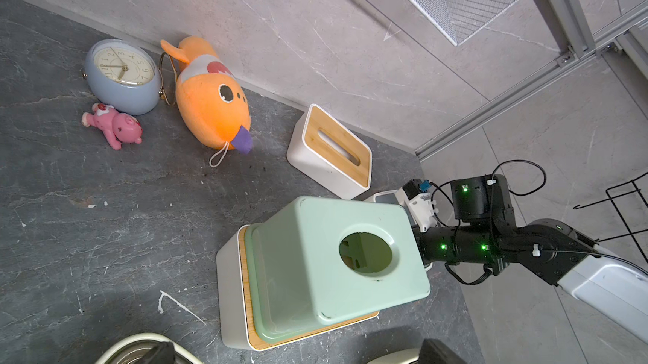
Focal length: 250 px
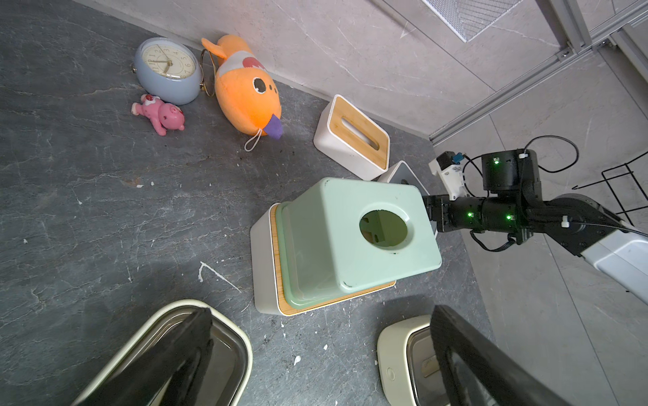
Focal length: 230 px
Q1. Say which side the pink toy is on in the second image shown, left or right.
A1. left

